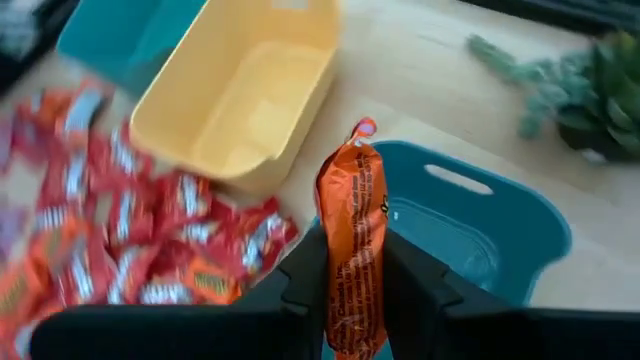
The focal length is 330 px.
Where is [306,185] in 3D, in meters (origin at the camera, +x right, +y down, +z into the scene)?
(-0.015, 0.004, 0.319)

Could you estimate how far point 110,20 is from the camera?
0.403 meters

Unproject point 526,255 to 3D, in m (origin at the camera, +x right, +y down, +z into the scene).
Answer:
(0.141, 0.051, 0.222)

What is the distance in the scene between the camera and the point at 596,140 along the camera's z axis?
9.20 inches

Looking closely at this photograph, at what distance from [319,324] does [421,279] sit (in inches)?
0.96

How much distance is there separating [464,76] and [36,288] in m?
0.480

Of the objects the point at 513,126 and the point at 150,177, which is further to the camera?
the point at 150,177

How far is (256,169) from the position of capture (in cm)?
25.4

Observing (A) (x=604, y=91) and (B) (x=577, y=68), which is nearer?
(A) (x=604, y=91)

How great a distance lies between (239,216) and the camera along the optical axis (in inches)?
12.38

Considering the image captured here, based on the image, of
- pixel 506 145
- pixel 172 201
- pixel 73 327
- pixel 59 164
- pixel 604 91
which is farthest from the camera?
pixel 59 164

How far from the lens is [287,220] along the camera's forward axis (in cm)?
29.4

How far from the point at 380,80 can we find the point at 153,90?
22.6 centimetres

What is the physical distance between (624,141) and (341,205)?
225mm

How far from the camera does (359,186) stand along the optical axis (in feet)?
0.302

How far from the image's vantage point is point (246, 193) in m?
0.329

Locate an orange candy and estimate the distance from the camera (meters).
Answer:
(352, 254), 0.089 meters

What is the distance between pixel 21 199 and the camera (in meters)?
0.390
